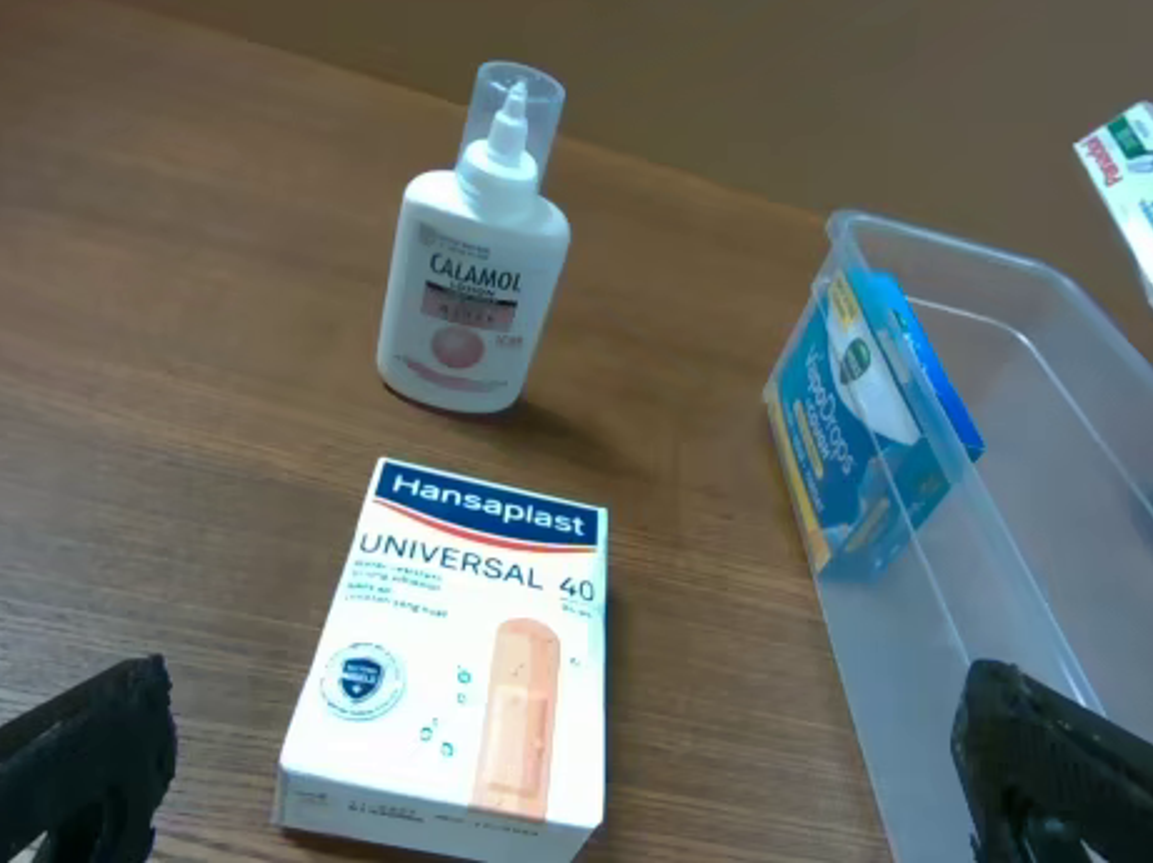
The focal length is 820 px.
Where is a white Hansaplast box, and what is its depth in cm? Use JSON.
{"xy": [443, 759], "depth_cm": 20.3}
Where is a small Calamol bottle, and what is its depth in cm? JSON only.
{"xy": [481, 233], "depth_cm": 28.7}
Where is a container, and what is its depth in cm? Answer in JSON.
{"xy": [981, 596], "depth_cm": 23.9}
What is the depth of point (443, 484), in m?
0.267
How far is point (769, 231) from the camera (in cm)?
57.2
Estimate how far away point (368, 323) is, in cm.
37.7
